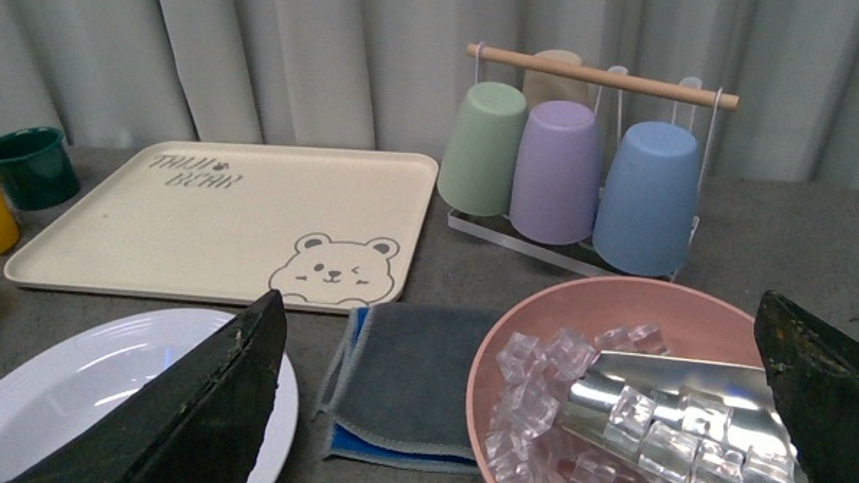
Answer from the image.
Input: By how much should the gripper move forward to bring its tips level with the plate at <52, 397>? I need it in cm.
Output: 19.0
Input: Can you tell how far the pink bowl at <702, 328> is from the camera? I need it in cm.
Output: 37.2
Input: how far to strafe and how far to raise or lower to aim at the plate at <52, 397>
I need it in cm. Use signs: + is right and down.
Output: -29.5, 26.2
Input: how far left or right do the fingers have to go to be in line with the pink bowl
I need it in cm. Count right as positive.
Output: 14.8
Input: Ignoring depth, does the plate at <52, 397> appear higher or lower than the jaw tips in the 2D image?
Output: lower
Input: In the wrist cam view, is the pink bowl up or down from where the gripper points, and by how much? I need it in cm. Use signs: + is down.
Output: 20.2
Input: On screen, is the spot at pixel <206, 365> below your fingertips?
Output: yes
